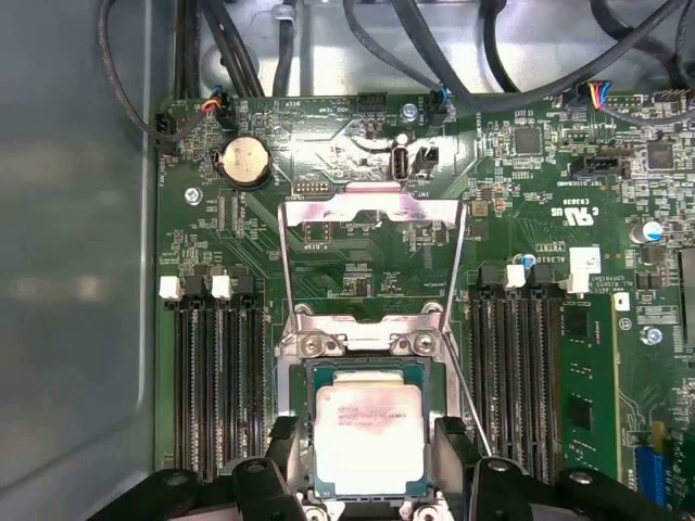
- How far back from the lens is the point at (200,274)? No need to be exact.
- The depth is 184 millimetres.
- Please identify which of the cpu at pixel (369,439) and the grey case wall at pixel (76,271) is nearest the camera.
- Pretty sure it's the grey case wall.
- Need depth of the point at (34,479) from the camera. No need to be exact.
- 116 millimetres from the camera.
